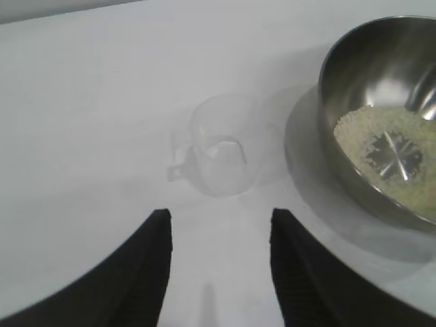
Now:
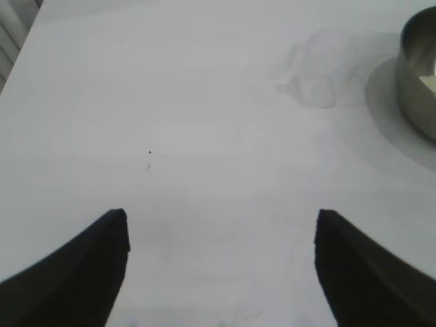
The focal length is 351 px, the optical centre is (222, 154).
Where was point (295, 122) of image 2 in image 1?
[204, 227]
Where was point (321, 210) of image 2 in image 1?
on the gripper
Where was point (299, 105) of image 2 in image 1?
[205, 197]
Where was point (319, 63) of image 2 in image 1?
[219, 119]
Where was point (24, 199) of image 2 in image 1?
out of view
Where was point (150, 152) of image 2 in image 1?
out of view
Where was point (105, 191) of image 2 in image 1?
out of view
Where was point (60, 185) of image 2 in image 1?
out of view
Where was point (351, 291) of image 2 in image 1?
on the gripper
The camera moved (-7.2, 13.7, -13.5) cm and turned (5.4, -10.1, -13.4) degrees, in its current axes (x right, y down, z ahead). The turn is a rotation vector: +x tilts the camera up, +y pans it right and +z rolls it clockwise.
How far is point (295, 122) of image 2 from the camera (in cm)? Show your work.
In image 1: (204, 227)
Lens distortion: small
Without the rotation = (204, 227) rotated by (-5.4, 10.1, 13.4) degrees = (245, 263)
Shift in y = 263 − 122 = 141 px
Pixels from centre = 263 − 154 = 109 px
Depth = (focal length × move down − pixels from centre × move ahead) ÷ shift = (351 × 13.7 − 109 × (-13.5)) ÷ 141 = (4808.7 − (-1471.5)) ÷ 141 = 6280.2 ÷ 141 = 44.5 cm
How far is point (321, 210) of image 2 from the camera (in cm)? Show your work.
In image 1: it moves with the camera, so can't triangulate
Depth ≈ 37.4 cm
